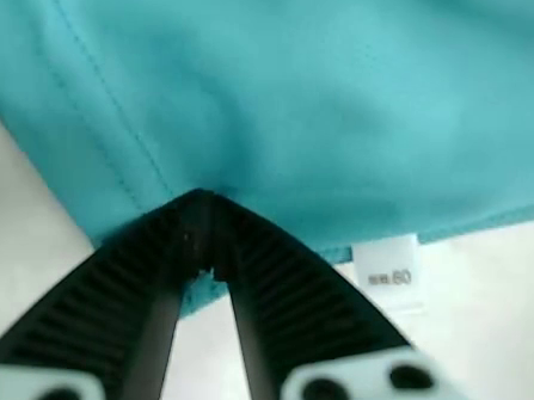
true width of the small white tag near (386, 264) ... 0.6in.
